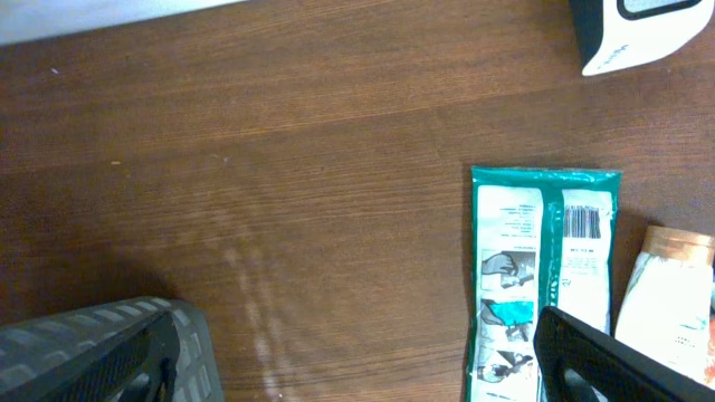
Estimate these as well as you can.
What side-to-side motion aligns the claw with the barcode? Measure in cm.
Answer: Approximately 21.4cm right.
Estimate the distance between the camera and the green packet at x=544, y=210. Measure in cm.
Answer: It's 34.5cm away.
The green packet, left of the hand or right of it?
Answer: It's right for the green packet.
Is the gripper to the left of the bottle in the image?
Answer: yes
What forward advance puts the fingertips level with the bottle? Measure in cm.
Answer: Roughly 17.0cm ahead of the tips.
